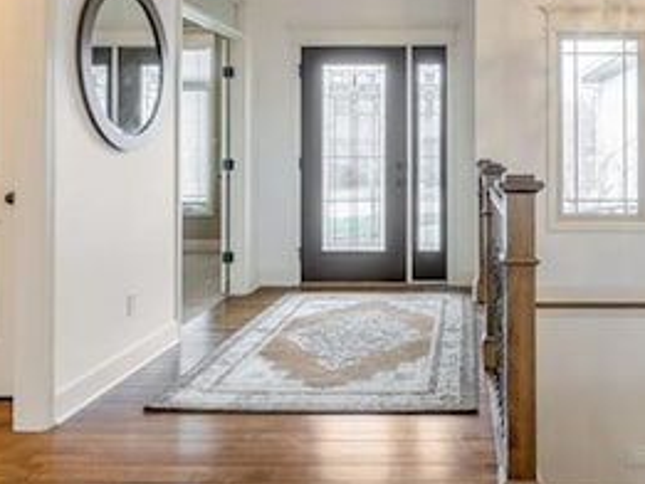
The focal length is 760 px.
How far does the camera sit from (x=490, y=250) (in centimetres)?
383

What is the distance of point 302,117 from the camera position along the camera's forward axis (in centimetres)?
645

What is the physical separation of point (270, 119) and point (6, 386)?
125 inches

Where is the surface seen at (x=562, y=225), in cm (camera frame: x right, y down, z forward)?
(181, -12, 556)

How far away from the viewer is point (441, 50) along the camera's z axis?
614 centimetres

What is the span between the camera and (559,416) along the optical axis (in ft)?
18.5

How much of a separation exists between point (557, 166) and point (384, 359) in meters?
2.24

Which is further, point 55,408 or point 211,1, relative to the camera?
point 211,1

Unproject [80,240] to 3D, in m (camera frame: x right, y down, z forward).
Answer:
(-1.05, -0.03, 3.62)

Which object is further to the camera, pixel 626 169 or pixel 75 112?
pixel 626 169

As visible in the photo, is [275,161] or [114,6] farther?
[275,161]

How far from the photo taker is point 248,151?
638 centimetres

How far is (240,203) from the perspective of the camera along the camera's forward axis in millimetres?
6371

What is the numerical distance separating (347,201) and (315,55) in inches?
49.8

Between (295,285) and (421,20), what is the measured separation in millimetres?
2441

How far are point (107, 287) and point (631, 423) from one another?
3855 mm

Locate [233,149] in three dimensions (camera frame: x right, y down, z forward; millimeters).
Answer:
(-698, -776, 6328)

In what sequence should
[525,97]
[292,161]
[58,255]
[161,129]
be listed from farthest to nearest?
[292,161] > [525,97] > [161,129] > [58,255]

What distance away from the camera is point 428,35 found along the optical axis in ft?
19.9

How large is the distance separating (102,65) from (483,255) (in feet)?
7.99

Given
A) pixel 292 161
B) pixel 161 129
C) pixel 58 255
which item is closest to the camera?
pixel 58 255

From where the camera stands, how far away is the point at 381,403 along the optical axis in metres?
3.51

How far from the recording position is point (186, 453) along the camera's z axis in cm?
318
